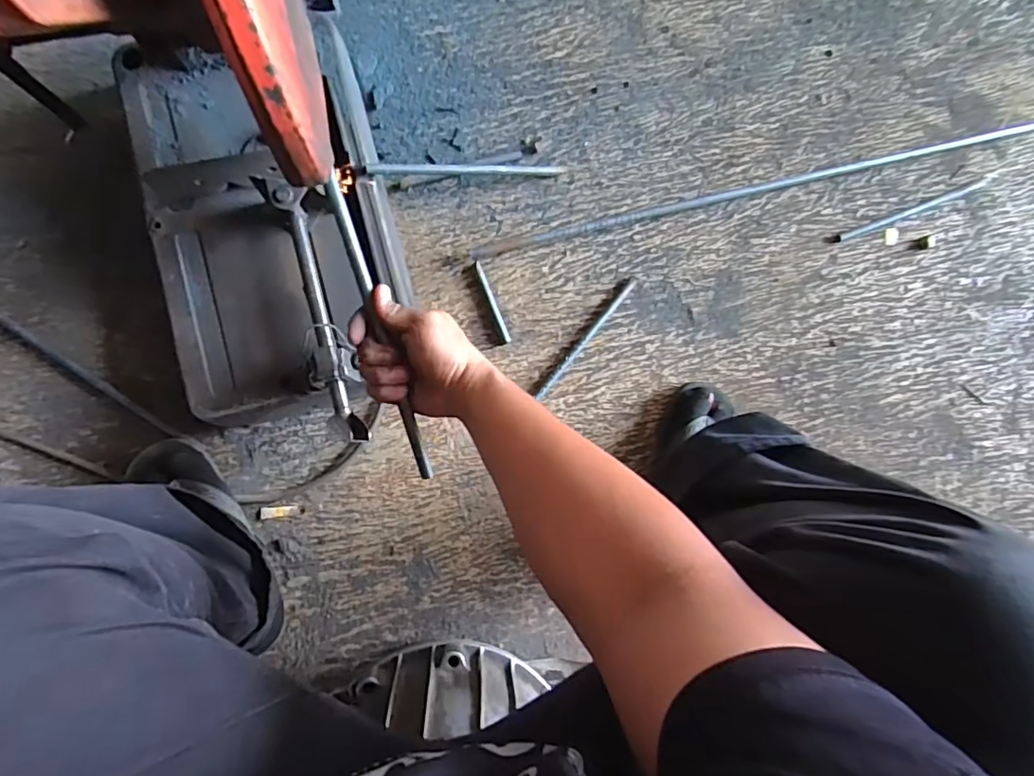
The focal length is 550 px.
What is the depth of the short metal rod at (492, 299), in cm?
70.4
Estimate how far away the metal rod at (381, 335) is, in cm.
46.5
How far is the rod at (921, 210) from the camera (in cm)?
79.2
